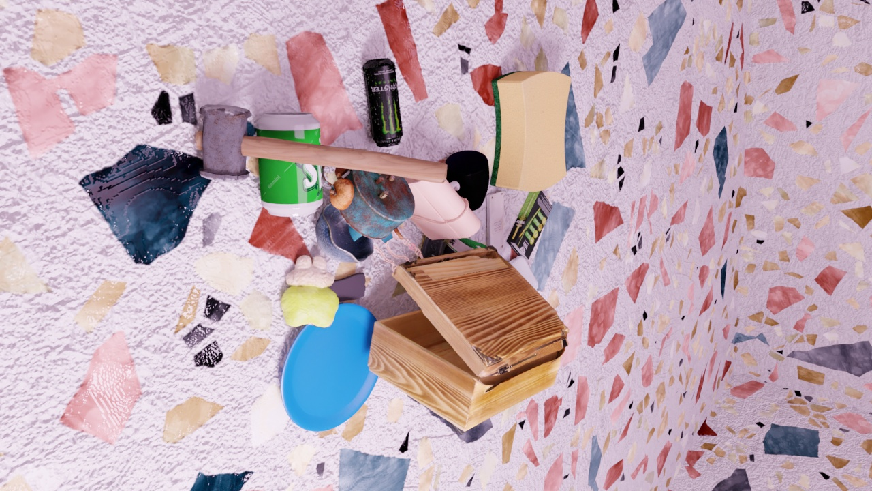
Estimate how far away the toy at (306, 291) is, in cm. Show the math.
Endpoints: (308, 255), (308, 325)
Real size ≈ 11.0 cm
Size in pixels = 325 - 255 = 70 px
Focal length ≈ 630 px
Distance from the camera = focal length · real size / size in pixels = 630 · 11.0 / 70 = 99.0 cm
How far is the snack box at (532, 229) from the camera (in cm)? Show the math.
Endpoints: (544, 193), (516, 253)
Real size ≈ 15.4 cm
Size in pixels = √((544 - 516)² + (253 - 193)²) = 66 px
Distance from the camera = focal length · real size / size in pixels = 630 · 15.4 / 66 = 147.0 cm
